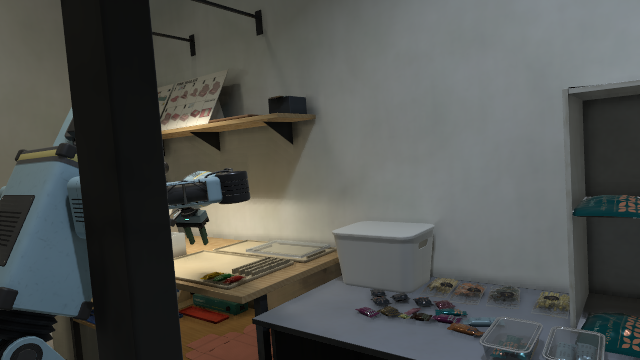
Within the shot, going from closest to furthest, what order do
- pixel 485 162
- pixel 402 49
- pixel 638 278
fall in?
1. pixel 638 278
2. pixel 485 162
3. pixel 402 49

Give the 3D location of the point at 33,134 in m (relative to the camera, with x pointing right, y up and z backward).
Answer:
(-1.450, 0.230, -2.165)

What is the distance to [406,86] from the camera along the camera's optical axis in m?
1.58

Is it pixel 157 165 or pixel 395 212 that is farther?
pixel 395 212

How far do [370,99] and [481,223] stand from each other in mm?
620

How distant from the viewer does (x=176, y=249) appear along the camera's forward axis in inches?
73.69

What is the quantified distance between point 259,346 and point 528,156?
1.05 meters

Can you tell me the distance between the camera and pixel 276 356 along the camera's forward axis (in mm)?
1323

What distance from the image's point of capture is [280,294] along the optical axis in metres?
2.07

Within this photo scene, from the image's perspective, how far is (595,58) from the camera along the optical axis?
122.1 centimetres

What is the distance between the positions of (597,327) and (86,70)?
121.3 centimetres

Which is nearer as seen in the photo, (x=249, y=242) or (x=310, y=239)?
(x=310, y=239)

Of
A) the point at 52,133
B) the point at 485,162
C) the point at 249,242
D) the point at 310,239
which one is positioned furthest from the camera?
the point at 52,133

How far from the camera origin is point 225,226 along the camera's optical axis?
7.431ft

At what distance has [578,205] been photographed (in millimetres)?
1048

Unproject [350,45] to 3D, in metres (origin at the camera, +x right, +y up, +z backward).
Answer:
(0.121, 0.535, -1.703)

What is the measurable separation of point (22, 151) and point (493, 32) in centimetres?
156.1

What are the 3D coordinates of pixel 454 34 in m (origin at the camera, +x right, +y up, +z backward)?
(0.457, 0.494, -1.454)

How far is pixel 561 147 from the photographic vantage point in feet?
4.24

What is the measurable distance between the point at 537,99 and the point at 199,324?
1700 millimetres

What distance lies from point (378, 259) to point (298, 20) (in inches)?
42.45

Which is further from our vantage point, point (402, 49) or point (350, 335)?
point (402, 49)

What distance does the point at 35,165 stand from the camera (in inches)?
49.67
